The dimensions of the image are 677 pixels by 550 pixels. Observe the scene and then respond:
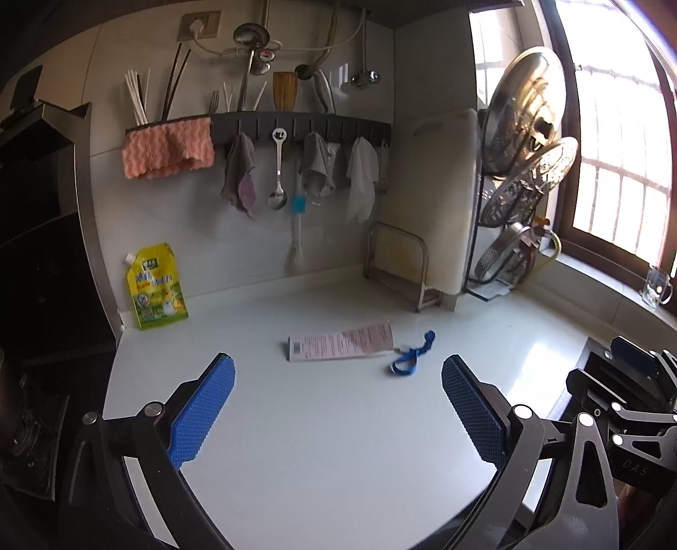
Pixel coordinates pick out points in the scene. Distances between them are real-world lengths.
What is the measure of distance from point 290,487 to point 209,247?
0.489m

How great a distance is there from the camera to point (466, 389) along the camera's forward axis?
0.279 ft

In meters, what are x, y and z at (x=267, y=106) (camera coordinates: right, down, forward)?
(-0.151, -0.372, 0.439)

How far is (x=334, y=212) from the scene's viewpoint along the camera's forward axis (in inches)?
24.90

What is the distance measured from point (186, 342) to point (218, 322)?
0.297ft

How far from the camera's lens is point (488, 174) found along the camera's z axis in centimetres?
44.6

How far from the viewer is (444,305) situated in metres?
0.600

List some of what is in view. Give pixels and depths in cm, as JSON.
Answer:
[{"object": "pink paper slip", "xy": [342, 346], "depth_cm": 44.9}, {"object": "yellow pouch", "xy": [157, 287], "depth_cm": 46.9}, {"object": "blue strap", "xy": [413, 360], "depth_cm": 43.1}, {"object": "white countertop", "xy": [339, 444], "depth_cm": 28.4}]

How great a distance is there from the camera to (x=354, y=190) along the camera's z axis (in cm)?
55.6

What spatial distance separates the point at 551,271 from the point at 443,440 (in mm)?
627

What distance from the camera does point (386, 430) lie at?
0.303 m

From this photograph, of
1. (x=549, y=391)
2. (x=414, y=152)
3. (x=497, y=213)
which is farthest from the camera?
(x=414, y=152)

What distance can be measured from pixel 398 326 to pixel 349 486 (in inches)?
13.70

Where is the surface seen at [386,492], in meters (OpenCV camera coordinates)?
(0.054, 0.237, 0.220)

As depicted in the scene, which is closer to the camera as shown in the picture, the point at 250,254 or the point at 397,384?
the point at 397,384

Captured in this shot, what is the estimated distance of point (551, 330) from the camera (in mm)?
489

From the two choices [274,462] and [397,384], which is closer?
[274,462]

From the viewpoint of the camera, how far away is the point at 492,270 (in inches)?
19.55
